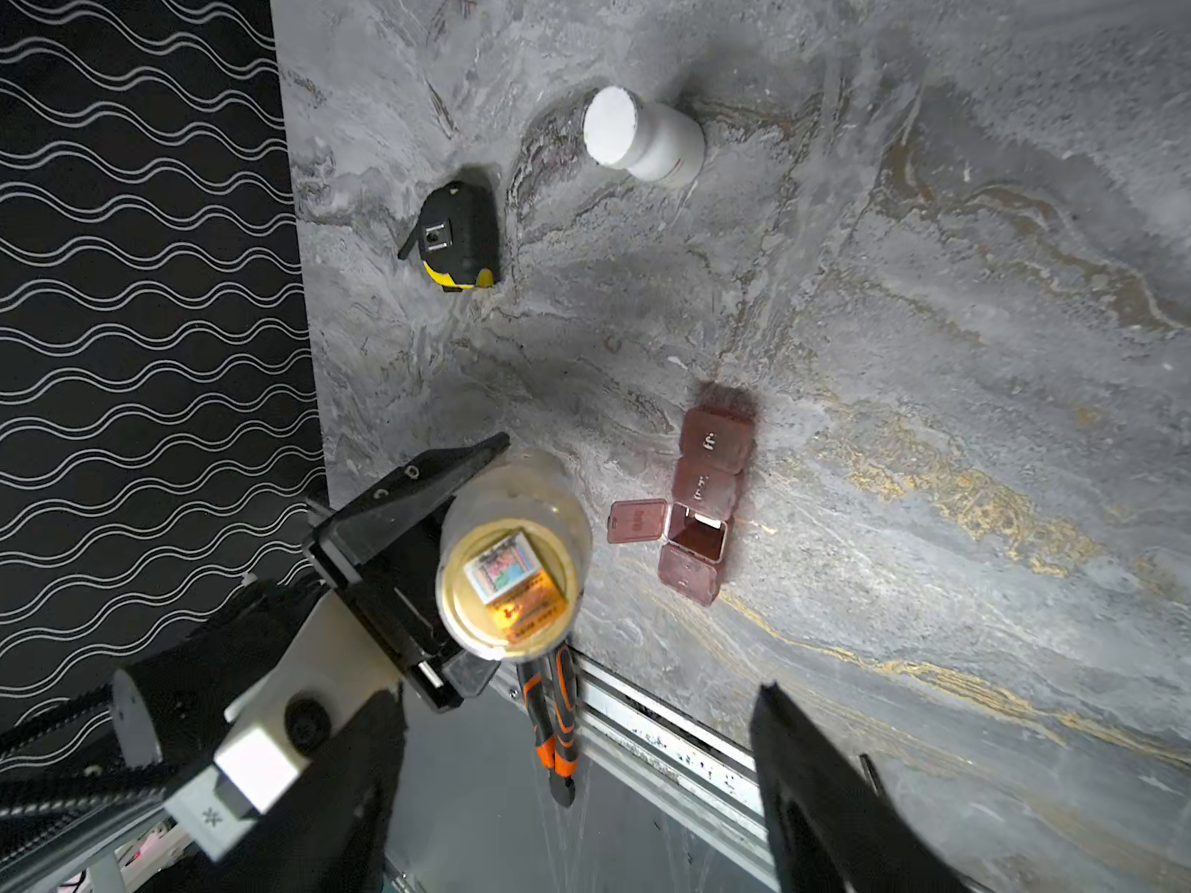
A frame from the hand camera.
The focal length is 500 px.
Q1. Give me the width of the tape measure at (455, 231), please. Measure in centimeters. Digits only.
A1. 7.2

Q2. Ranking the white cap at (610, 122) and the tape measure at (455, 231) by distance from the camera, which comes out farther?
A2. tape measure

